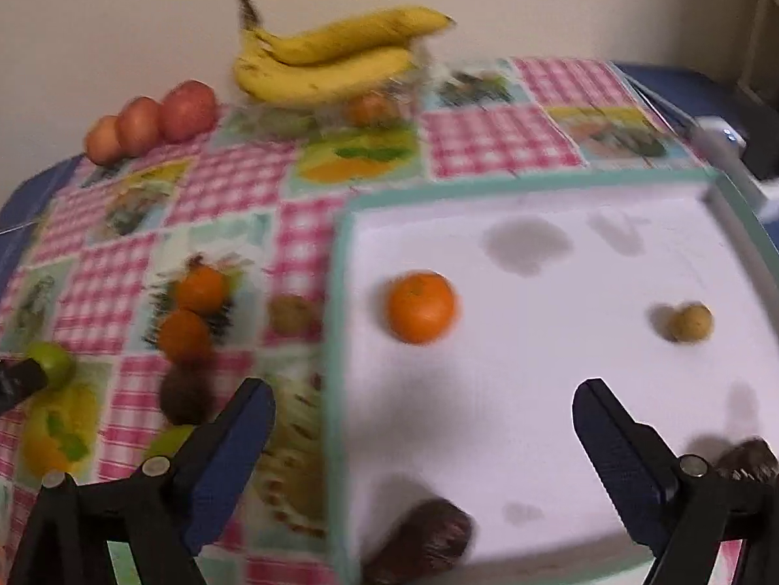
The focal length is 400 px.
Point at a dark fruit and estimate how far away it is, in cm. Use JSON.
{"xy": [182, 396], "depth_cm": 18.9}
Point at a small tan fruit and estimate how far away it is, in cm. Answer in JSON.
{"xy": [689, 322], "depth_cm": 18.8}
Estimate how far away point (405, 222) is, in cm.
27.5
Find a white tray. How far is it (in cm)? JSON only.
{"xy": [763, 246], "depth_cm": 21.1}
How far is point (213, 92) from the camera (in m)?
0.418
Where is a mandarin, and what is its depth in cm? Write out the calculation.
Location: (421, 306)
Edge pixels: (382, 310), (458, 306)
Apparent size = √((458 − 382)² + (310 − 306)²) = 76 px
Physical size ≈ 4.0 cm
Depth = focal length × physical size ÷ apparent size = 400 × 4.0 ÷ 76 = 21.1 cm
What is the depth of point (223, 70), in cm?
44.4
